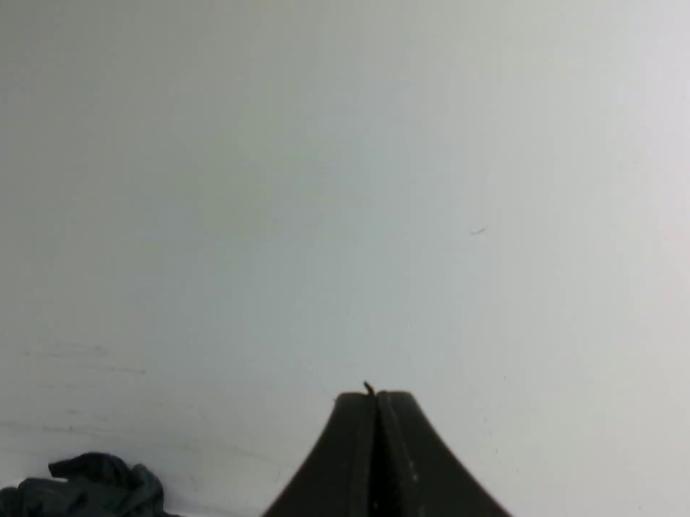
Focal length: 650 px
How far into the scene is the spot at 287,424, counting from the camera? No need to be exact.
80 centimetres

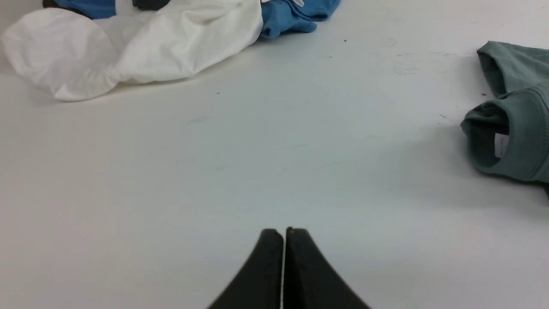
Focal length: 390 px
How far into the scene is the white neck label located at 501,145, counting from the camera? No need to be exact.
28 centimetres

